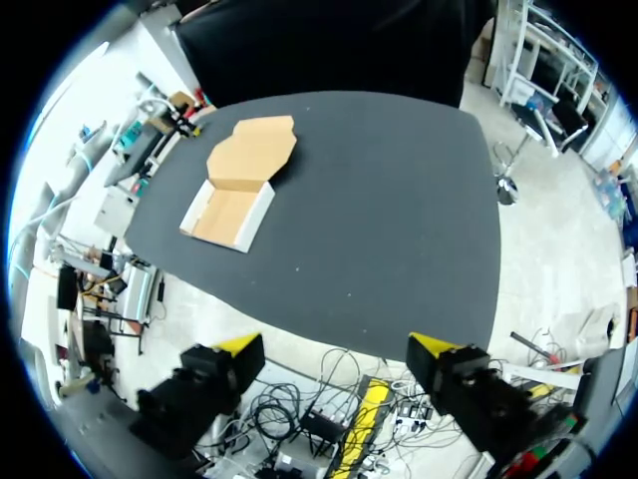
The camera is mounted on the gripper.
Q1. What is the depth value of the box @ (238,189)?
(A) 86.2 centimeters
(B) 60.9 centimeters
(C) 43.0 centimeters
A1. C

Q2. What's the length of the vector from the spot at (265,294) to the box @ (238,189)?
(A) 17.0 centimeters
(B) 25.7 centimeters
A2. B

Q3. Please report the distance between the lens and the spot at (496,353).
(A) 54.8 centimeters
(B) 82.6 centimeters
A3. B

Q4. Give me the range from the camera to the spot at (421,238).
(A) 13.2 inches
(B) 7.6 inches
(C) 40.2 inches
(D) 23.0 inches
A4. A

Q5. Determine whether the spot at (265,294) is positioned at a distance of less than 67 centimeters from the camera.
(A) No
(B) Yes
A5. B

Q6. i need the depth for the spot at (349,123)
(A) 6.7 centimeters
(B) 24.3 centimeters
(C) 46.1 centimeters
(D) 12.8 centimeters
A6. C

